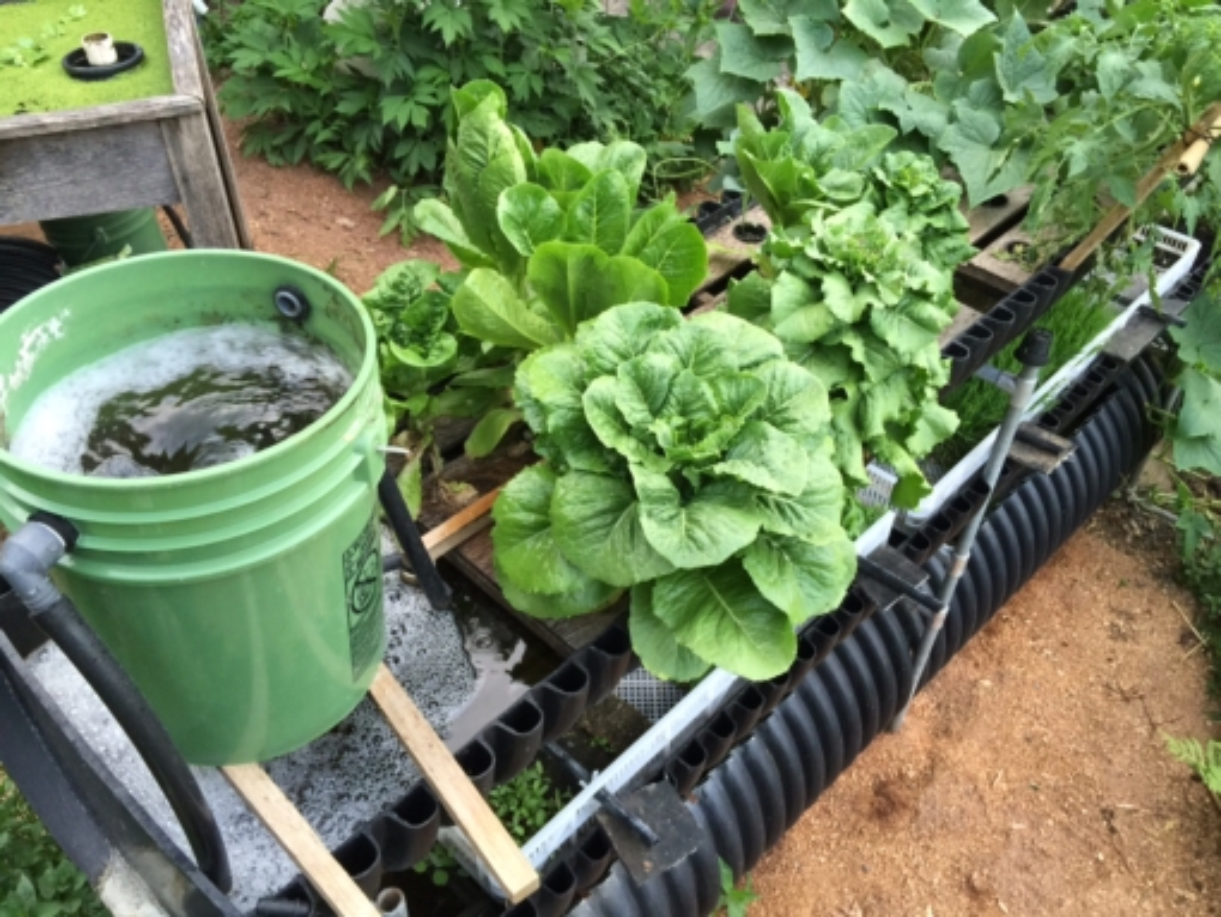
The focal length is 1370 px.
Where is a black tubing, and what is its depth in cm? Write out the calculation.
Pixel: (142, 736)
Endpoints: (56, 602), (231, 887)
Span in pixels = √((231 - 56)² + (887 - 602)²) = 334 px
Real span ≈ 29.4 cm
Distance from the camera = focal length · real span / span in pixels = 1370 · 29.4 / 334 = 120.6 cm
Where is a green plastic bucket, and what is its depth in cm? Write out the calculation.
Pixel: (104, 235)
Endpoints: (46, 238), (161, 233)
Span in pixels = √((161 - 46)² + (238 - 233)²) = 115 px
Real span ≈ 25.9 cm
Distance from the camera = focal length · real span / span in pixels = 1370 · 25.9 / 115 = 308.5 cm
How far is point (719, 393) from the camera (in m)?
1.536
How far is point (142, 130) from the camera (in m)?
2.362
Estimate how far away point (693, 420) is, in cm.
153.1
